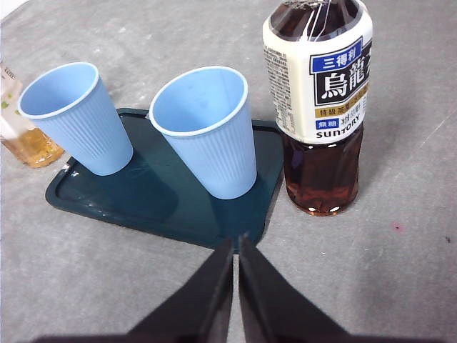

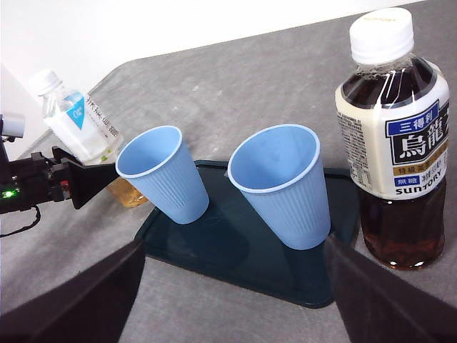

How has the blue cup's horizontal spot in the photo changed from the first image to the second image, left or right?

right

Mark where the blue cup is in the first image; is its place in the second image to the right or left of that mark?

right

